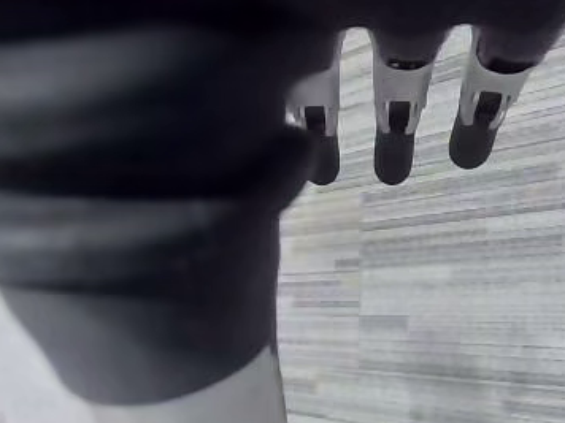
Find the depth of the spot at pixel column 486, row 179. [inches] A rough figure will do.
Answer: Roughly 28 inches
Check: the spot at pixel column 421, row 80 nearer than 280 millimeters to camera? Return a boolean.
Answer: True
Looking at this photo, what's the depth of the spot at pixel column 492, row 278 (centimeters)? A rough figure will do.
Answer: Roughly 68 centimeters
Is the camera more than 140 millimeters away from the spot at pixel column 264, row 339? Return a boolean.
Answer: False
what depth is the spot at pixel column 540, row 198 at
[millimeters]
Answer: Roughly 652 millimeters
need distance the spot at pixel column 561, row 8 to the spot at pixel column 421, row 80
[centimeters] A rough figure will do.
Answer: Roughly 6 centimeters
